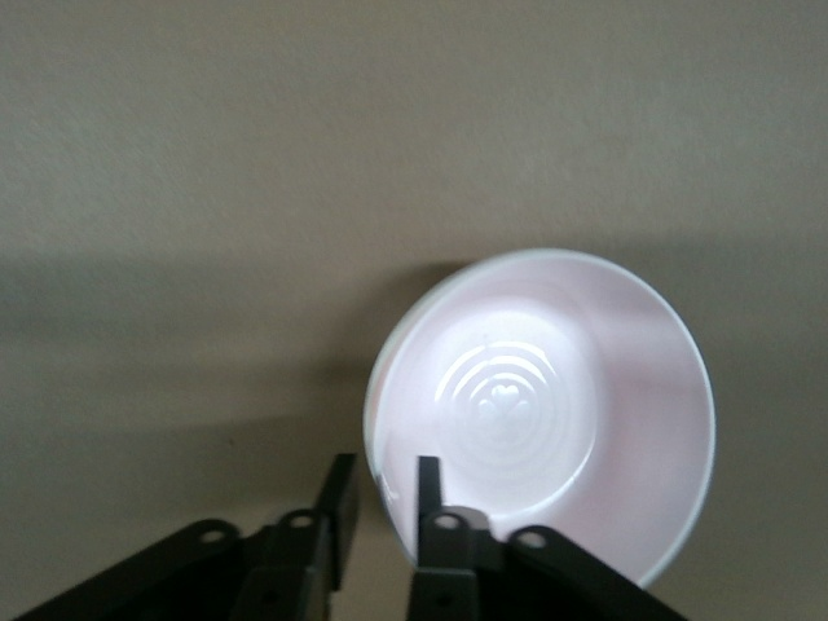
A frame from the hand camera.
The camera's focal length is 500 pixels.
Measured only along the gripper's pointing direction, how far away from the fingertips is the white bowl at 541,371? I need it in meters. 0.036 m
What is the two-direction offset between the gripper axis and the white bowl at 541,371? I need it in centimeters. 5.9 cm to the right / 3.7 cm up
